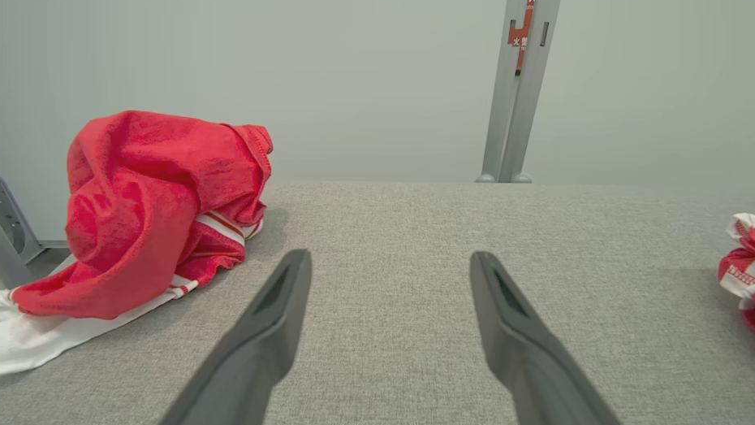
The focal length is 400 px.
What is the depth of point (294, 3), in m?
0.60
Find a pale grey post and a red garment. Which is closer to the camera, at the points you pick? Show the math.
Pale grey post: at (528, 79), depth ≈ 65.5 cm
Red garment: at (163, 168), depth ≈ 26.3 cm
Comparison: 26.3 < 65.5
Answer: red garment
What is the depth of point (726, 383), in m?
0.22
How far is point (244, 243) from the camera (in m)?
0.32
